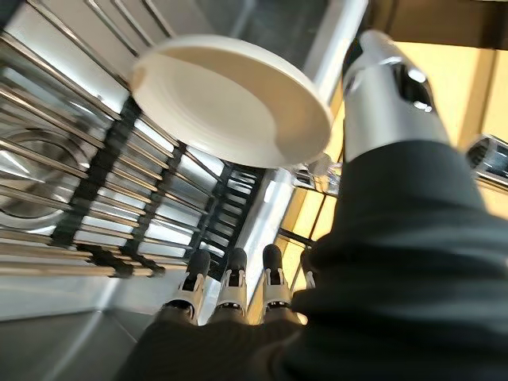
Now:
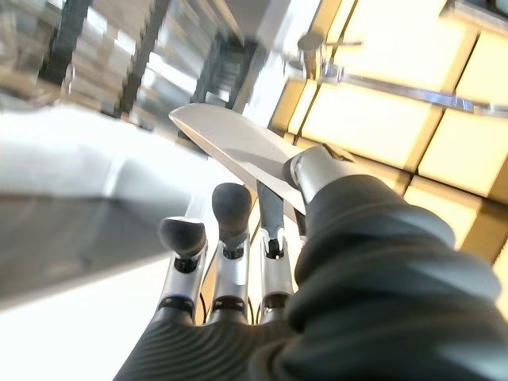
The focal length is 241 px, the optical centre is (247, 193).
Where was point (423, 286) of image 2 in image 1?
on the gripper
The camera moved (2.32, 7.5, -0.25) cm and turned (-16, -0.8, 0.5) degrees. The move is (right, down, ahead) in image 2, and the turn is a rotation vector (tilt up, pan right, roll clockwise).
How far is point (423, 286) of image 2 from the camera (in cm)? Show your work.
Same point in image 1: it moves with the camera, so can't triangulate
Depth by eye ≈ 4.4 cm
